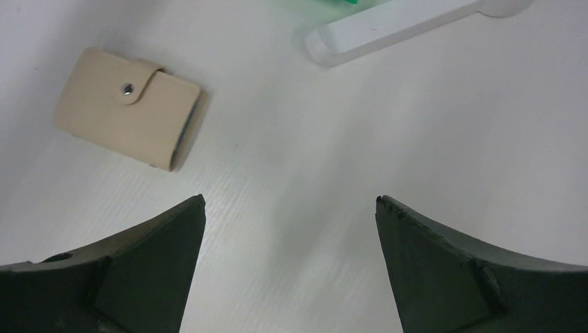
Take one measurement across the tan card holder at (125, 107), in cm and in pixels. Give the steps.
Actual size ≈ 8.1 cm
Edge pixels: (111, 149), (146, 60)
Apparent size = √((146 - 111)² + (149 - 60)²) = 96 px
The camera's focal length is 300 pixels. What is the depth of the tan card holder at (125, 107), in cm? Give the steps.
Depth = focal length × actual size / apparent size = 300 × 8.1 / 96 = 25.3 cm
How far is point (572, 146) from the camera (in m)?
0.255
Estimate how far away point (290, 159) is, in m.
0.253
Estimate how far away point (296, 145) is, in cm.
25.5
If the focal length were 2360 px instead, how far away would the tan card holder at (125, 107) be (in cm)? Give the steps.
Depth = focal length × actual size / apparent size = 2360 × 8.1 / 96 = 199.1 cm
